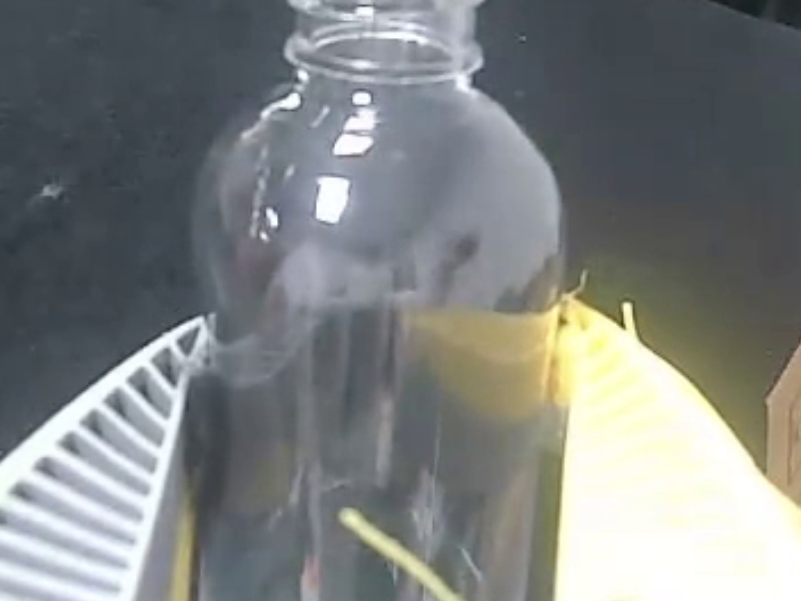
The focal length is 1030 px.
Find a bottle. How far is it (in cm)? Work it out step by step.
Position in the image: (381, 262)
Endpoints: (210, 319), (556, 319)
Span in the image = 556 − 210 = 346 px
Physical span ≈ 3.6 cm
Distance = focal length × physical span / span in the image = 1030 × 3.6 / 346 = 10.7 cm
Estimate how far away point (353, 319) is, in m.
0.10
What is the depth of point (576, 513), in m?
0.09
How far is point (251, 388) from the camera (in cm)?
10.4
